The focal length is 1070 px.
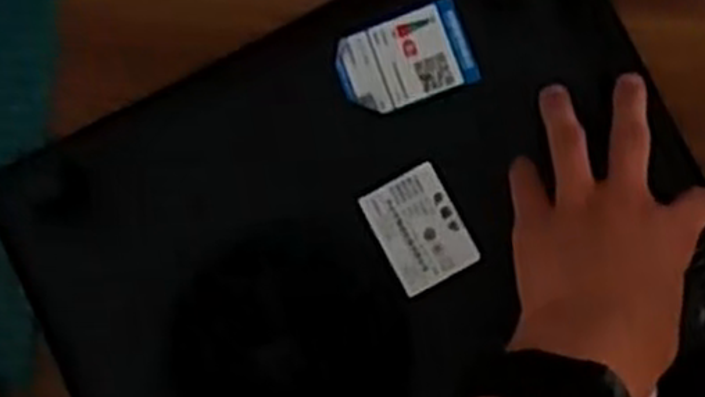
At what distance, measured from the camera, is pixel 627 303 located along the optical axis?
389mm

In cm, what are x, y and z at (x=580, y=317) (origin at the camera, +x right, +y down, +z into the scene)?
(8.3, 4.3, 38.5)

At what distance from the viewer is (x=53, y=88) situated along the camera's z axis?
627 millimetres

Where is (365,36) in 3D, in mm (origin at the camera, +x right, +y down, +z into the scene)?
(7, -80, 541)

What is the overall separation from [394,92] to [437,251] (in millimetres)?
82

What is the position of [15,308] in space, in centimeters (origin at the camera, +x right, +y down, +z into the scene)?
(-18.4, 6.2, 61.2)

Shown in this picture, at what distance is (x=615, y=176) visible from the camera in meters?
0.473

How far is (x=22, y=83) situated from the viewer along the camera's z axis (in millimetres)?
628

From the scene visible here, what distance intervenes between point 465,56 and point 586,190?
105 millimetres

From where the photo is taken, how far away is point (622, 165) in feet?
1.570

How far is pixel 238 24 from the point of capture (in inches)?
24.24

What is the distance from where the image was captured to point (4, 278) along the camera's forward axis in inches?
24.12

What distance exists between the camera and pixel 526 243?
45.2cm

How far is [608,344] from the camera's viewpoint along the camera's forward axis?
369 millimetres
